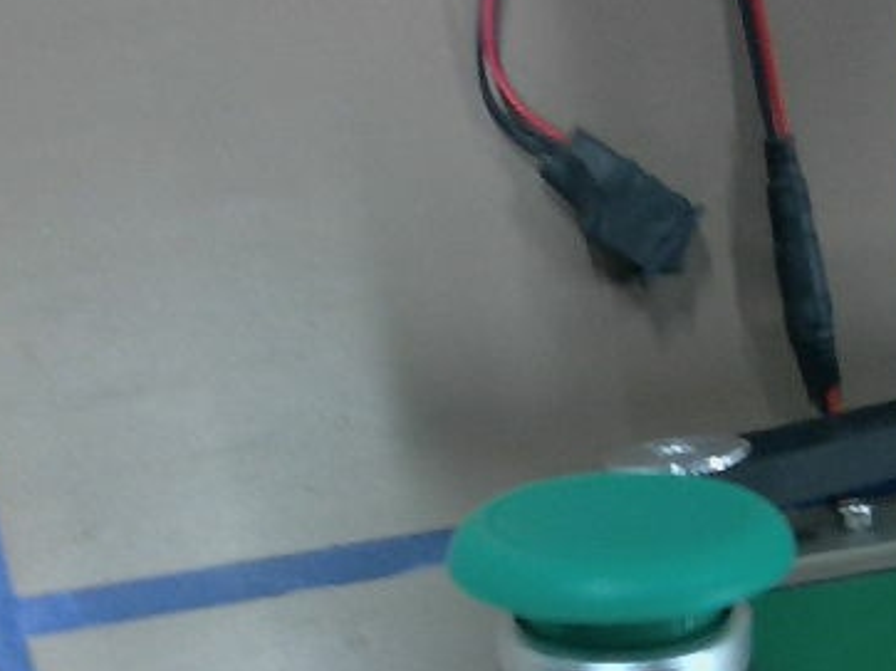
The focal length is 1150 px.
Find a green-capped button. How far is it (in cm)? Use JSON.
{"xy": [627, 560], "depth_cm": 12.7}
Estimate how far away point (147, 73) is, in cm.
25.6
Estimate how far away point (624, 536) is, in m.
0.134
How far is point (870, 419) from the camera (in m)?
0.237
